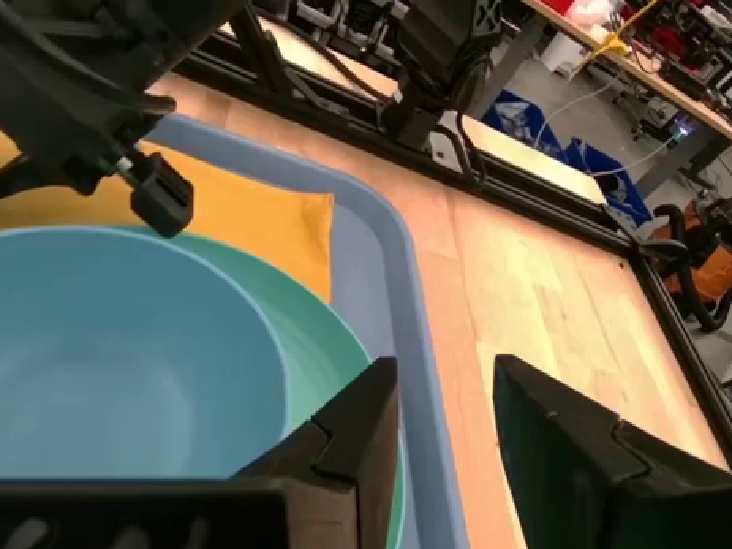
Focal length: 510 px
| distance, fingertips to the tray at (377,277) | 31.4 cm |
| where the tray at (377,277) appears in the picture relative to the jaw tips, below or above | Above |
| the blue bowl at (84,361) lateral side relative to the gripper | Left |
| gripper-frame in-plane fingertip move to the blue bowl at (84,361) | Left 15.8 cm / down 6.2 cm |
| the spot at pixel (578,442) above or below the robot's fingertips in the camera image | Below |
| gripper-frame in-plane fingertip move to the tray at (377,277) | Left 2.5 cm / down 8.4 cm |
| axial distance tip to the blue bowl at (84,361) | 11.7 cm |
